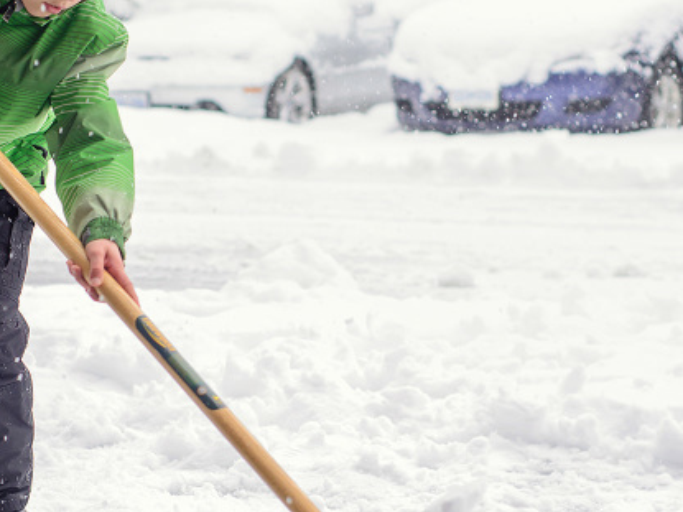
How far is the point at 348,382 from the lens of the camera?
164 inches

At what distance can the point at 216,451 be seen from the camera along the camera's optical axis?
12.0 ft

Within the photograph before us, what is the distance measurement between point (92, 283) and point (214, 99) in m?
7.88

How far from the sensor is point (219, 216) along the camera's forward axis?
24.0ft

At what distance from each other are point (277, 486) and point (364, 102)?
916cm

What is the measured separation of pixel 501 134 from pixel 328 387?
5.89m

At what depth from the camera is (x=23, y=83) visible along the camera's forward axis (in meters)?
2.93

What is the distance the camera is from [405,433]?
384 cm

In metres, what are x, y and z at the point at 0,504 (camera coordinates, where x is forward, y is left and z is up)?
(3.00, 0.65, -0.48)

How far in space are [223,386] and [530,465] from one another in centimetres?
86

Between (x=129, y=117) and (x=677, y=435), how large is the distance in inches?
279

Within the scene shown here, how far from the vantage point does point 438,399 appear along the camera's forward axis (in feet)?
13.4

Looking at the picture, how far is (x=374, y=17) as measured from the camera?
11.6 m

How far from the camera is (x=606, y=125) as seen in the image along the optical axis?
962 centimetres

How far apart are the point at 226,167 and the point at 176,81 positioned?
2030 mm

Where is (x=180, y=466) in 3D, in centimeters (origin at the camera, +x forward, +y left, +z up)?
(362, 37, -48)

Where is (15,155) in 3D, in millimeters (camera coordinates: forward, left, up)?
(3155, 654, 202)

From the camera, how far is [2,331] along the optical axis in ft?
10.00
